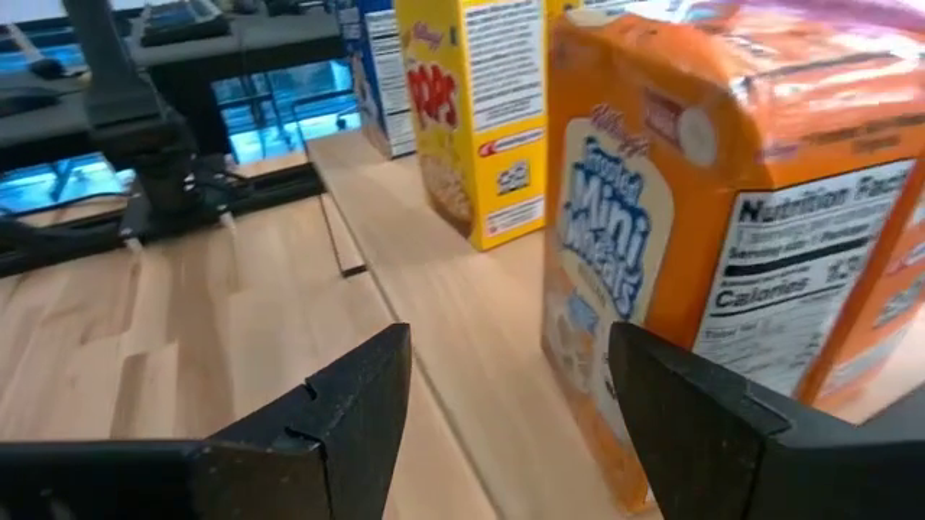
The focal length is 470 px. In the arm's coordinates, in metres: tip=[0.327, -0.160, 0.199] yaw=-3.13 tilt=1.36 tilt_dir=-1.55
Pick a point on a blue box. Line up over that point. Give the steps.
Blue box: pixel (367, 22)
Where the gripper would land: (518, 492)
Gap right in the picture ≈ -0.073 m
Gap up in the picture ≈ 0.251 m
Picture right, in the arm's axes = (cos(yaw), sin(yaw)) = (cos(-3.13), sin(-3.13)) = (-1.000, -0.012)
Picture up, in the arm's axes = (-sin(yaw), cos(yaw)) = (0.012, -1.000)
Move = gap right · picture right + gap up · picture up = -0.073 · (-1.000, -0.012) + 0.251 · (0.012, -1.000) = (0.076, -0.250) m
New position = tip + move = (0.327, -0.160) + (0.076, -0.250) = (0.403, -0.410) m
Distance to move = √(0.076² + (-0.250)²) = 0.261 m
Already lined up (within 0.02 m)? 0.261 ≥ 0.02, so no
